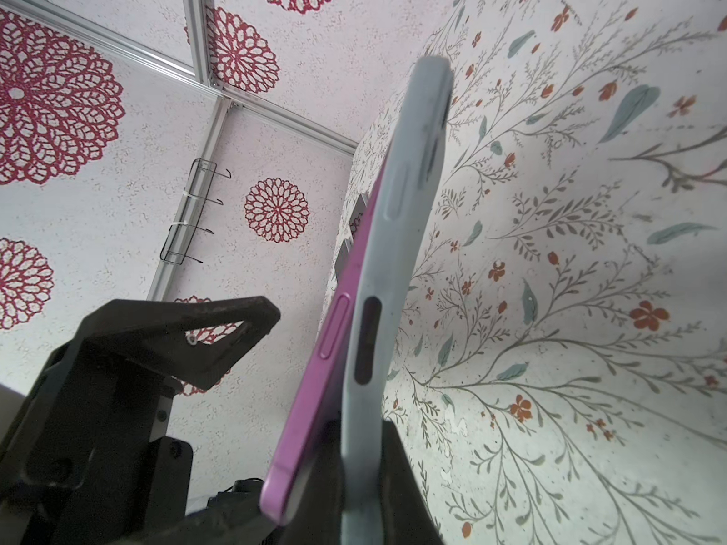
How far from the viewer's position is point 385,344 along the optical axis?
0.269 ft

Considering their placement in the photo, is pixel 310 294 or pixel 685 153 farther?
pixel 310 294

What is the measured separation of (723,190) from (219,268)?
806 millimetres

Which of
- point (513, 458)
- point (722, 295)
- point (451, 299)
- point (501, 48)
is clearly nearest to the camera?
point (722, 295)

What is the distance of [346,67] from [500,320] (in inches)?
25.75

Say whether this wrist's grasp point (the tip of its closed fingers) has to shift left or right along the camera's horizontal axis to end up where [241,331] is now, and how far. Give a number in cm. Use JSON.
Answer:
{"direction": "left", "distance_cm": 6.0}

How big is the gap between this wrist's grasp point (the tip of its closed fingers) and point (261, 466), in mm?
781

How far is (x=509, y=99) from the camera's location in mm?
284

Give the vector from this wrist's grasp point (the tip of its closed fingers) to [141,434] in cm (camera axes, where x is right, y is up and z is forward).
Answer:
(-10.9, -2.7, 5.7)

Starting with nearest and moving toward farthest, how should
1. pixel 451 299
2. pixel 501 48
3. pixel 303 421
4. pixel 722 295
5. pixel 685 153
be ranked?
pixel 303 421 < pixel 722 295 < pixel 685 153 < pixel 451 299 < pixel 501 48

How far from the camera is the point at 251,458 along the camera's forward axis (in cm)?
72.5

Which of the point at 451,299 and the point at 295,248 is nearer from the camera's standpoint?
the point at 451,299

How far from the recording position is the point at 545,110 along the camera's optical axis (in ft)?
0.785

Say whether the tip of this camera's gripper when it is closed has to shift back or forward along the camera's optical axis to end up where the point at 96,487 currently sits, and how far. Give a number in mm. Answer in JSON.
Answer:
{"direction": "forward", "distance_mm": 31}

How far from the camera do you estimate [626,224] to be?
0.166 meters

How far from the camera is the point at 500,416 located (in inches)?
8.37

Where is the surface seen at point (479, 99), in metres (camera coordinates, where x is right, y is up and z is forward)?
(0.127, 0.178, 0.331)

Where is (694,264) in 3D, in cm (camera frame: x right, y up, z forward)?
(14.9, 0.3, 13.7)

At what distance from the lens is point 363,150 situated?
30.02 inches

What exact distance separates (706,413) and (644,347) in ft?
0.100

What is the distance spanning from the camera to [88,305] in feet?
2.122

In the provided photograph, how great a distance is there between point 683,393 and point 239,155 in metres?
0.887

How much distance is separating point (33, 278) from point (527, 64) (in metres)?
0.912

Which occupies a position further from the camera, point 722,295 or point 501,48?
point 501,48

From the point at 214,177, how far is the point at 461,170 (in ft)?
2.192

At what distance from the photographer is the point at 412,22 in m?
0.551

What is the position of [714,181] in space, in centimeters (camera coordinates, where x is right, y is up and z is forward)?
(15.8, 3.8, 13.7)
